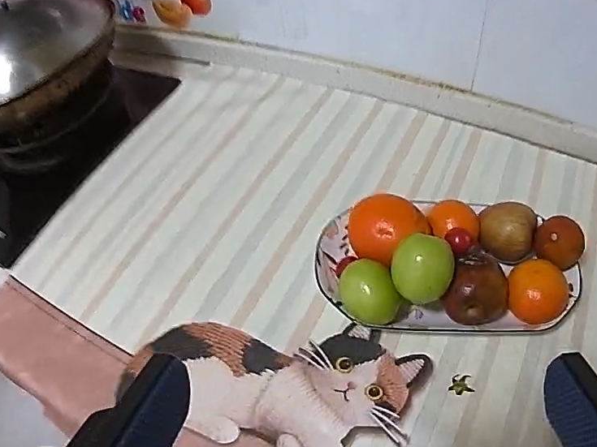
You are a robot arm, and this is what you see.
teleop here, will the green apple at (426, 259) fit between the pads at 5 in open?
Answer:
yes
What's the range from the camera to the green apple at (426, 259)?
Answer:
I'd say 418 mm.
